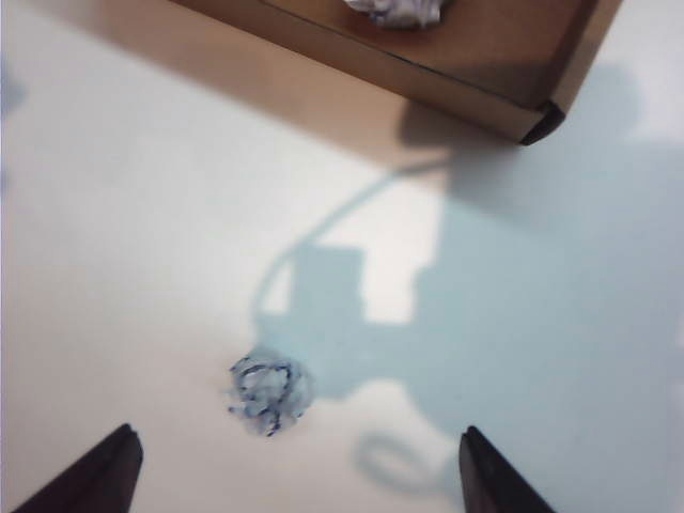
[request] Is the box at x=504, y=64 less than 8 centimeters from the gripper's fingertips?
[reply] nope
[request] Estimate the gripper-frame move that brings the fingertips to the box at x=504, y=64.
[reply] right by 6.6 centimeters, up by 4.6 centimeters, forward by 13.8 centimeters
